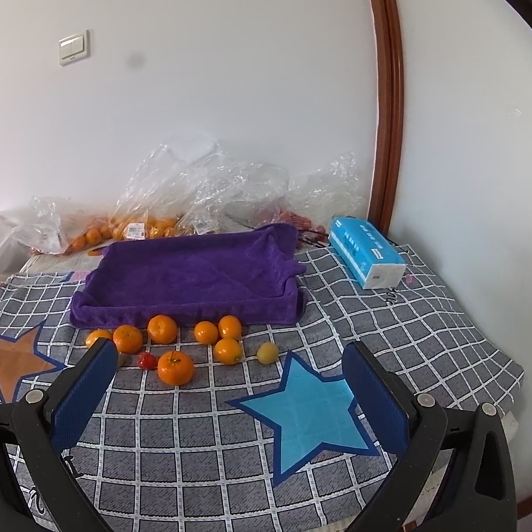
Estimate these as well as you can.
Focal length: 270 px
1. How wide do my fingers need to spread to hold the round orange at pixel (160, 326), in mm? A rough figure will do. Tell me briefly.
40 mm, roughly.
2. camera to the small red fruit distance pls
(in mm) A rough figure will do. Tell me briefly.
About 301 mm.
